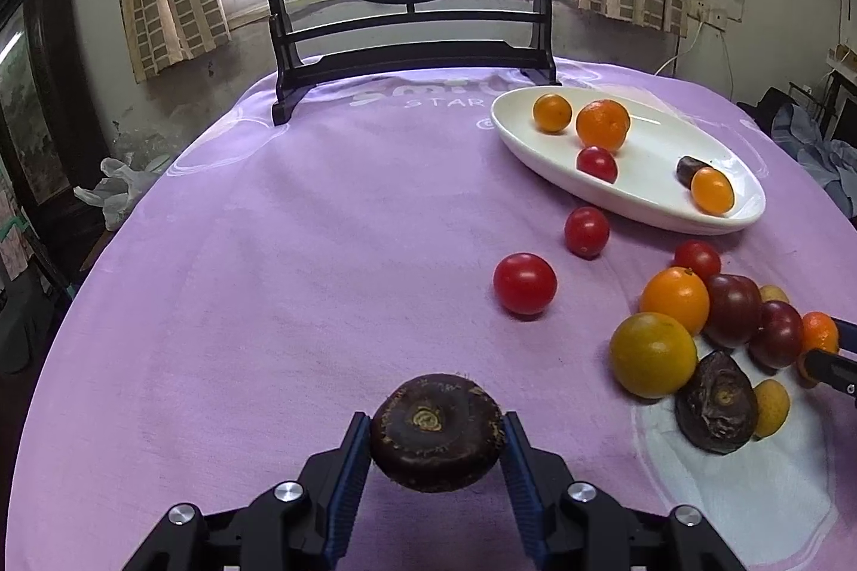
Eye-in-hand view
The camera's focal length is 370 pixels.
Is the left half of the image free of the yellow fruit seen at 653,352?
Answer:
Yes
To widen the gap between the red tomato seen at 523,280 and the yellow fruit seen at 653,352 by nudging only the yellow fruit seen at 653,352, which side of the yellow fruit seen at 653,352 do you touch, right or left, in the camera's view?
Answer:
Left
